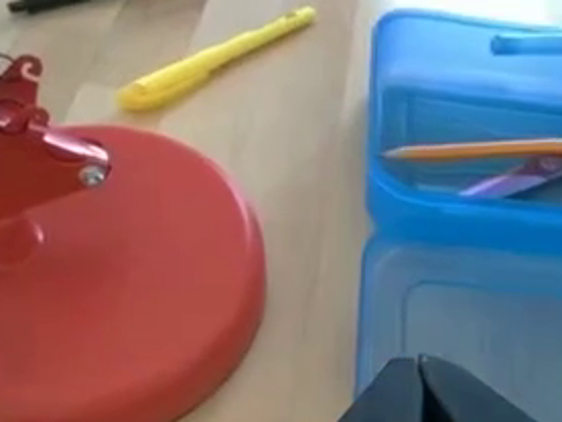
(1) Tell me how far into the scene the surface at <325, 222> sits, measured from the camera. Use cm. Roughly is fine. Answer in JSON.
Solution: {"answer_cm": 31}
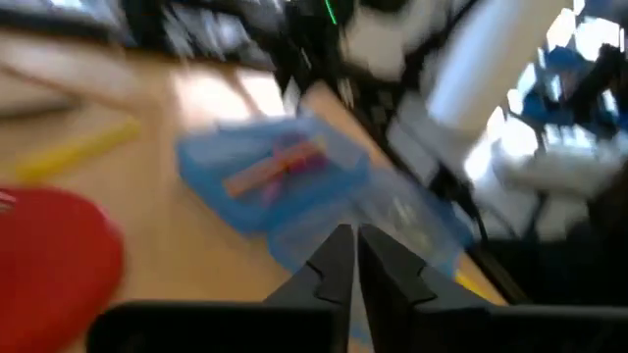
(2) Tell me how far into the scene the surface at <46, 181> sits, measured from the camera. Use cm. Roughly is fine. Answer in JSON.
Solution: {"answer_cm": 28}
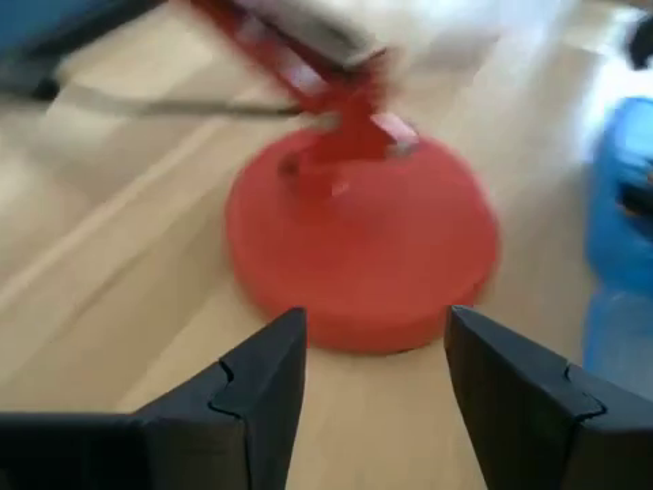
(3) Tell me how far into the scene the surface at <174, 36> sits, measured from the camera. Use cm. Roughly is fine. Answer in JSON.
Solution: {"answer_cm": 38}
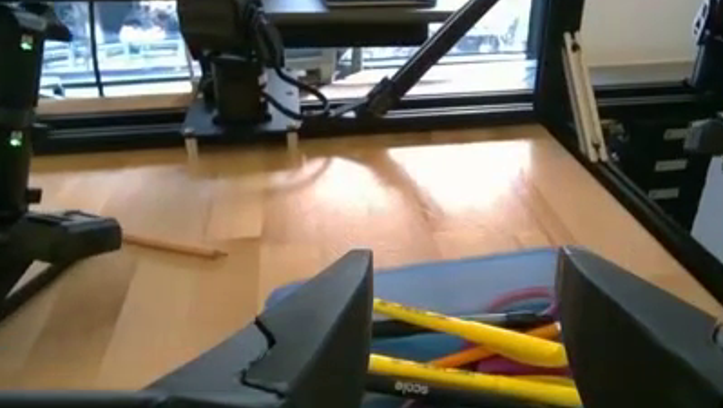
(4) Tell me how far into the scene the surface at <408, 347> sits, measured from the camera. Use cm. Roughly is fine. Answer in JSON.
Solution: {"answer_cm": 38}
